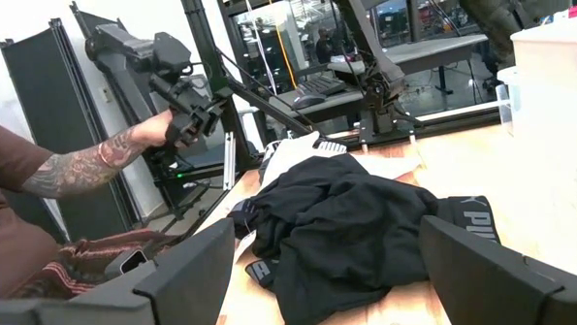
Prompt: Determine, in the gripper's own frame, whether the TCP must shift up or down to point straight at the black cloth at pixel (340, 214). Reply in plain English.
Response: Move the gripper down.

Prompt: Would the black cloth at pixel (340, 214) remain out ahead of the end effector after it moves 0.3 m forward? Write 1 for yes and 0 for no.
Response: 0

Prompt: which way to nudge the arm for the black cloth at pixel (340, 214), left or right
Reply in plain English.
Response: It's right for the black cloth at pixel (340, 214).

